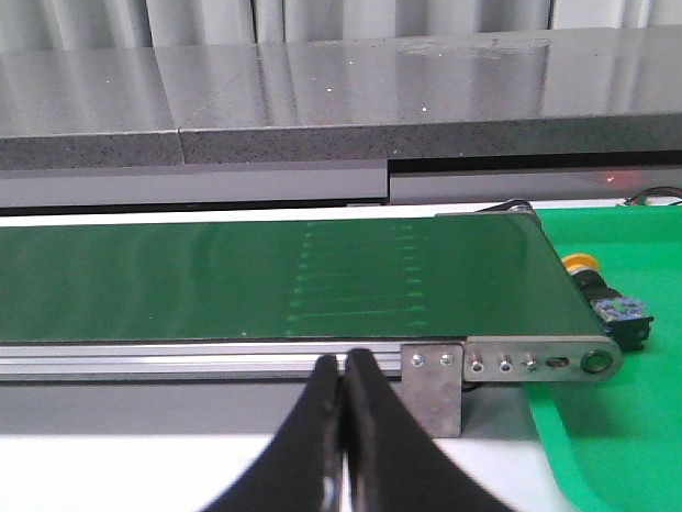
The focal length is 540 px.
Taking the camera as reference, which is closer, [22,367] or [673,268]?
[22,367]

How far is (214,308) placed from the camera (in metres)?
0.328

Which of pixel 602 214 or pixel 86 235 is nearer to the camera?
pixel 86 235

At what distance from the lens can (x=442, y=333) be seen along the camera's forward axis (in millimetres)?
295

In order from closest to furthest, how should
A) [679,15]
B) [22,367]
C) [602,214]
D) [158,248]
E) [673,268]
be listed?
1. [22,367]
2. [158,248]
3. [673,268]
4. [602,214]
5. [679,15]

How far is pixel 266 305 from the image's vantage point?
1.074 ft

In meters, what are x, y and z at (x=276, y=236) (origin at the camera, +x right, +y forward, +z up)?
(-0.049, 0.405, 0.014)

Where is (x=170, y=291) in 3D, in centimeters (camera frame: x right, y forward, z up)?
(-10.9, 34.6, -2.3)

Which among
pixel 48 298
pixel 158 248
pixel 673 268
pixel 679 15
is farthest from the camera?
pixel 679 15

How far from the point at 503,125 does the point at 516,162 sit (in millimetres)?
63

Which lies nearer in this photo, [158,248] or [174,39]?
[158,248]

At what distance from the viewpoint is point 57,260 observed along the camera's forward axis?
0.388 meters

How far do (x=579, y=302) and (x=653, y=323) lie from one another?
0.133m

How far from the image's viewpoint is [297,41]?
43.37 inches

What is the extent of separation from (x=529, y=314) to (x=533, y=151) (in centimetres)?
30.5

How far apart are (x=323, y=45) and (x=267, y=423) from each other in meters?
0.845

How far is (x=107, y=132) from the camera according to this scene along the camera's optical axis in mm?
578

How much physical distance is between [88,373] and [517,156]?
18.71 inches

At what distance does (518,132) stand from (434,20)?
0.683 m

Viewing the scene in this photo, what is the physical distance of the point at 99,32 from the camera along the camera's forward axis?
3.808 ft

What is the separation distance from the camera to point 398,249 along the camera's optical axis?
38.0 cm

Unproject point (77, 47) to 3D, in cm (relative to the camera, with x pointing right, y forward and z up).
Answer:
(-56.6, 116.1, 44.7)

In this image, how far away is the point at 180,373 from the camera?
31.4 cm
